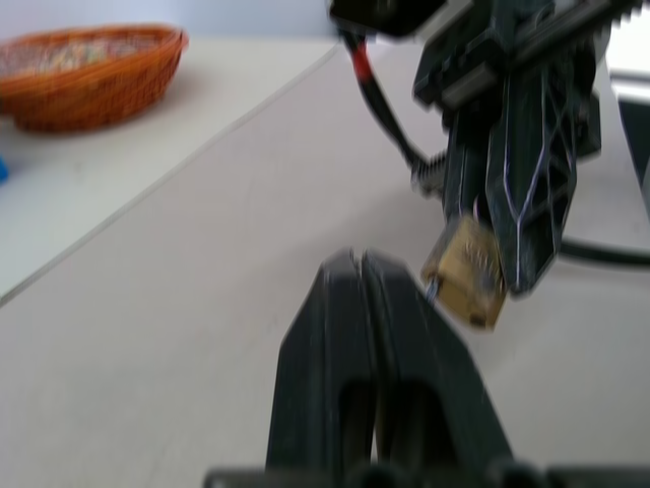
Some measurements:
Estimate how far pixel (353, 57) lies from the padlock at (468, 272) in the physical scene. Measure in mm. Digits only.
118
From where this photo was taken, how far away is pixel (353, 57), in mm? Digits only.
172
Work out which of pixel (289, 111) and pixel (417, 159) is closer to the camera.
pixel (417, 159)
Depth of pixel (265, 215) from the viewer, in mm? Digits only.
294
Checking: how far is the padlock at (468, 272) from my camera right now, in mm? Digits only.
98
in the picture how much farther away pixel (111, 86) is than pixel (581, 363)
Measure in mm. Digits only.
235
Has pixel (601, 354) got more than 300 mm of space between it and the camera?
no
